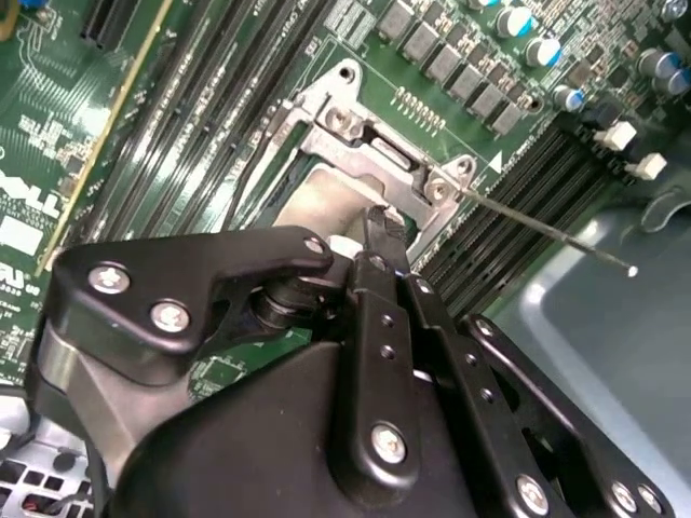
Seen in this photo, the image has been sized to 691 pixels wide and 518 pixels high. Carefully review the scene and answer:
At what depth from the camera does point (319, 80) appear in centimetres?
14.0

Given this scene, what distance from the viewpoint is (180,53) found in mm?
132

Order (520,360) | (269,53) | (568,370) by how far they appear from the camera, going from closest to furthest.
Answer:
(520,360) < (269,53) < (568,370)

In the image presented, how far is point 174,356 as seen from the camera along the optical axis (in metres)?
0.068

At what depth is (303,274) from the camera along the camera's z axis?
111 millimetres

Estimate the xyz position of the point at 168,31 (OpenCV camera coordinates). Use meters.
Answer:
(-0.053, -0.068, 0.129)

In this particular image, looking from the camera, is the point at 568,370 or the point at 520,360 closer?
the point at 520,360

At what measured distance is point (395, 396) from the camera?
76mm

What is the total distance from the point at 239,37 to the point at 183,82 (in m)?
0.023

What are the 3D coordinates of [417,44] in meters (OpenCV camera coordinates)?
(0.023, -0.066, 0.133)

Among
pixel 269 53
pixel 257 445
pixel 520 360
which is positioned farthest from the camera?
pixel 269 53

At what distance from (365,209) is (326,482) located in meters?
0.108

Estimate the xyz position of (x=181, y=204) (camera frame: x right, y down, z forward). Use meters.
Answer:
(-0.059, -0.019, 0.155)

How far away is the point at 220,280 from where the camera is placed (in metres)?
0.087

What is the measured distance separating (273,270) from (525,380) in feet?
0.221

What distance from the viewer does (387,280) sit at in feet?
0.398

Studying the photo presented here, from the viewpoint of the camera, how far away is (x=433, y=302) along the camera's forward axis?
12.3 centimetres

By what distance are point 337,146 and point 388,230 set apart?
3.5cm

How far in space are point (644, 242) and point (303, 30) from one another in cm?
14.6

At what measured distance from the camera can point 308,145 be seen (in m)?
0.145

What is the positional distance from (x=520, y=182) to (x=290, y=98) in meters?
0.093

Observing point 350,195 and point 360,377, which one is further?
point 350,195

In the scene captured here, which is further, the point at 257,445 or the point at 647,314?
the point at 647,314
